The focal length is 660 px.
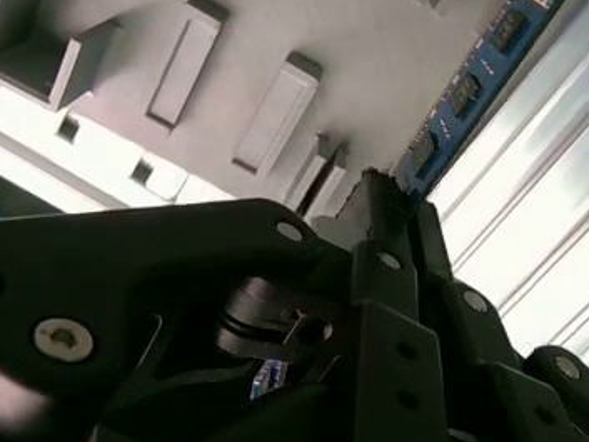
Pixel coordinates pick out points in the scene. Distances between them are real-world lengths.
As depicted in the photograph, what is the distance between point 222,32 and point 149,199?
0.312ft

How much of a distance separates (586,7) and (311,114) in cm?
12.8

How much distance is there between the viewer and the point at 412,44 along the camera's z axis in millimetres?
290

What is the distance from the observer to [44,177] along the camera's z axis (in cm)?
34.3

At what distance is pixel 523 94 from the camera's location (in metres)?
0.301

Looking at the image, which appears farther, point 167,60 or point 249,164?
point 249,164

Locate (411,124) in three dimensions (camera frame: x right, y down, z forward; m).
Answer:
(0.054, -0.044, 0.306)

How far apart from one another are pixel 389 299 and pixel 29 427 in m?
0.061

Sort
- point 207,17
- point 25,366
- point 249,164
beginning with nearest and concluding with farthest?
point 25,366 < point 207,17 < point 249,164

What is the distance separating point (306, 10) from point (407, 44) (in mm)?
46

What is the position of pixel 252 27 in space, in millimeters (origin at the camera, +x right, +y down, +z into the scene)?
(-17, -83, 294)

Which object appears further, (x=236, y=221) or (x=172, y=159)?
(x=172, y=159)

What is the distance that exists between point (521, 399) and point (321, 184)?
0.216 m

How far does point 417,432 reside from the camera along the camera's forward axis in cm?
8.0

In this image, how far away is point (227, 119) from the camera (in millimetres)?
313

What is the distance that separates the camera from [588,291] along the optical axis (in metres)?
0.341

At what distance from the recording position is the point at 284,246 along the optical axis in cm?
11.4

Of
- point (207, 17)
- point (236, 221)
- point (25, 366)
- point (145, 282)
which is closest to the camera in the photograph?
point (25, 366)

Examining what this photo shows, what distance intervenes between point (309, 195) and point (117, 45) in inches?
4.22

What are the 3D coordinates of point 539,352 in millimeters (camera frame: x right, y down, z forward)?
(47, 25, 123)

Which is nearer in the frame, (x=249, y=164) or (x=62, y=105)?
(x=62, y=105)

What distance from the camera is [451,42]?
0.288 metres

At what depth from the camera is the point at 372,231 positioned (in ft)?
0.457
